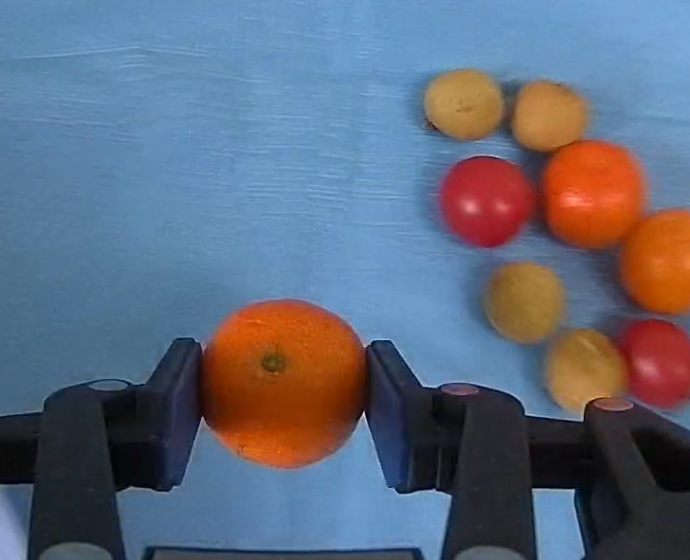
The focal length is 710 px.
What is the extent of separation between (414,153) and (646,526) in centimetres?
18.5

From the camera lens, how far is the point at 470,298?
22.8 cm

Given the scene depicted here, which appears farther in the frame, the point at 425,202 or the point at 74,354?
the point at 425,202

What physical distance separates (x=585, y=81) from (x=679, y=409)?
12.9 cm

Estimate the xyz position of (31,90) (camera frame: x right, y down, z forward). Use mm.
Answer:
(-108, -64, 221)

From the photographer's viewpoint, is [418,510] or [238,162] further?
[238,162]

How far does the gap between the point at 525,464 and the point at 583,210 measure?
0.156m

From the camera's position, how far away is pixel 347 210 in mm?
230

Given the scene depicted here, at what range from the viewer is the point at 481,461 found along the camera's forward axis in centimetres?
8.4

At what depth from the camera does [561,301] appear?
0.218 meters

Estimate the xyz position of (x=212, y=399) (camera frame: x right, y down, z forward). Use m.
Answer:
(-0.024, 0.023, 0.129)

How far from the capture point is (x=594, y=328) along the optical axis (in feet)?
0.758

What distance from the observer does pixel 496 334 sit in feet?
0.740

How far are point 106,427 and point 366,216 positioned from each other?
0.479 feet

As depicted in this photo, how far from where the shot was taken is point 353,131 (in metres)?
0.237

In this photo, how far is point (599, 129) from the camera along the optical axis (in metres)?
0.253

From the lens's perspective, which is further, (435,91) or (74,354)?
(435,91)
